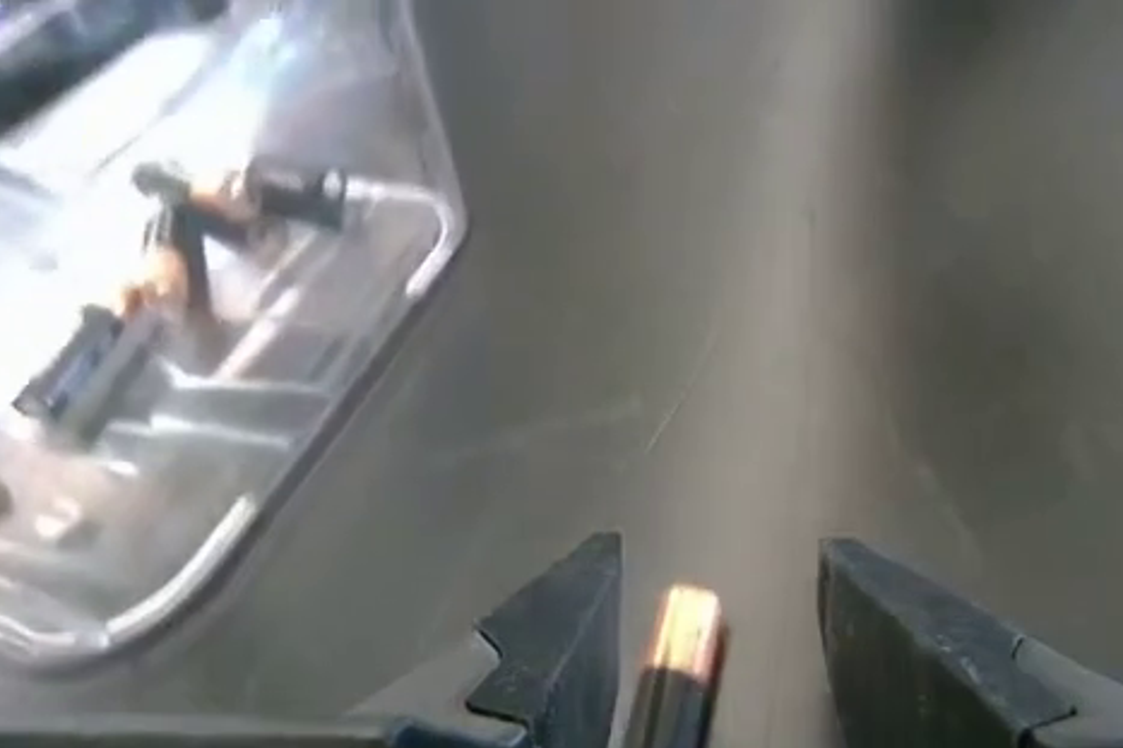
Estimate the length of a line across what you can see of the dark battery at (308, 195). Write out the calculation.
Actual size ≈ 3.0 cm
Opposite edges: (244, 185), (344, 201)
Size in the image = √((344 - 244)² + (201 - 185)²) = 101 px
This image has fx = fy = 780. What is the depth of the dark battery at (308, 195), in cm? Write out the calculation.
Depth = focal length × actual size / size in the image = 780 × 3.0 / 101 = 23.2 cm
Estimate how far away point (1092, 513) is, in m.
0.133
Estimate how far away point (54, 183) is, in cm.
27.6
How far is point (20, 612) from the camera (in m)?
0.154
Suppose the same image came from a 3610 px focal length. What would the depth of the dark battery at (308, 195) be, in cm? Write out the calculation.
Depth = focal length × actual size / size in the image = 3610 × 3.0 / 101 = 107.2 cm
